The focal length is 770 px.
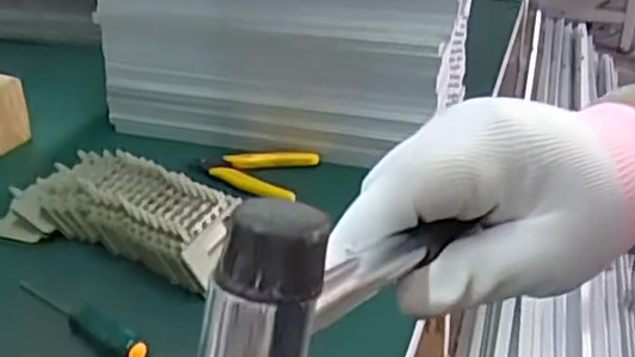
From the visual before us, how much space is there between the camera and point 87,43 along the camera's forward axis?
3.300 feet

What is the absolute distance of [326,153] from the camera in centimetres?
74.3

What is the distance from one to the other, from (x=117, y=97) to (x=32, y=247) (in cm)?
21.0

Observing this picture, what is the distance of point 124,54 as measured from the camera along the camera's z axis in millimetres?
769

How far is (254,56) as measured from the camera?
0.724 metres

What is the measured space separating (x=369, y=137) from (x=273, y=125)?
0.095m

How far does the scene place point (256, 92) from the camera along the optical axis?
0.743 m

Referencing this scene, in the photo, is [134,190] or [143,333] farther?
[134,190]

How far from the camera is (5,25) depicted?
1059mm

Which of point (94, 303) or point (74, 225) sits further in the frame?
point (74, 225)

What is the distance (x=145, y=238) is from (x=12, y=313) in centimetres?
10.4

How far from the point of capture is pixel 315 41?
69.7 centimetres

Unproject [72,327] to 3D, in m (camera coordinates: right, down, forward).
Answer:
(-0.166, 0.101, 0.545)

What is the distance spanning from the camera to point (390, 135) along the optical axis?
28.23 inches

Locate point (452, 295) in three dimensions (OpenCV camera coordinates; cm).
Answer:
(4.5, 3.9, 25.4)

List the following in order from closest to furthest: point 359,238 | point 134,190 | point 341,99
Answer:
1. point 359,238
2. point 134,190
3. point 341,99

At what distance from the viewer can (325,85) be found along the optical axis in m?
0.716

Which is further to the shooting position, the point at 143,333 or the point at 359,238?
the point at 143,333

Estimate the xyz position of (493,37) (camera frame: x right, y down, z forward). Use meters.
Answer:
(0.294, -0.235, 1.258)

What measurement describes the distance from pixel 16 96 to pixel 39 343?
1.030 feet

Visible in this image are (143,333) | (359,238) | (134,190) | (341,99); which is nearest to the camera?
(359,238)

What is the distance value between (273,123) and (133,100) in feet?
0.496

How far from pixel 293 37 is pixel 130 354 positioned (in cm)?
32.0
